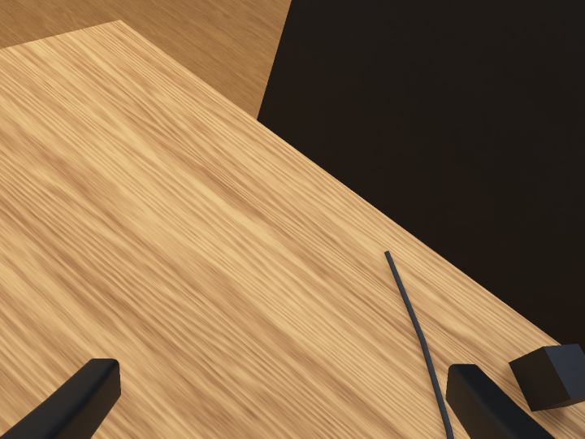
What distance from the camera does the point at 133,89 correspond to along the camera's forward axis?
1.068 feet

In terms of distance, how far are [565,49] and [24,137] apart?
1.836ft

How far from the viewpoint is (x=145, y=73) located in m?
0.342

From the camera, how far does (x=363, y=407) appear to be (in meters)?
0.223

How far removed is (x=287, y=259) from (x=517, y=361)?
6.61 inches

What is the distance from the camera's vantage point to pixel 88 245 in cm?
23.2

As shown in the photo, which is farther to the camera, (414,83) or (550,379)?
(414,83)

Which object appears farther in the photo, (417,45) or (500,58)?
(417,45)

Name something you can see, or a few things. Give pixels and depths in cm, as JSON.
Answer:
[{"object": "cube", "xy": [551, 376], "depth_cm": 24.3}]

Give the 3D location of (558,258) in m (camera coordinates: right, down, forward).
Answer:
(0.408, 0.060, 0.609)

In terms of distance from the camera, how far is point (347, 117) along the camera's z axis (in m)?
0.686

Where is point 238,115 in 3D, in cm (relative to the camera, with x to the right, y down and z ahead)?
(-4.7, -9.1, 34.6)

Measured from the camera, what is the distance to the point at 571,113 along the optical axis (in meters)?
0.499

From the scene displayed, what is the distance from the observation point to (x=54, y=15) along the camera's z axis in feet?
5.918

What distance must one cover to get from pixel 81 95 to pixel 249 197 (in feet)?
0.500

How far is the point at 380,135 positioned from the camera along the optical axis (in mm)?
668

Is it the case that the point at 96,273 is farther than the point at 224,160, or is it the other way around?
the point at 224,160

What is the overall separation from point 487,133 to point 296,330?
471 millimetres
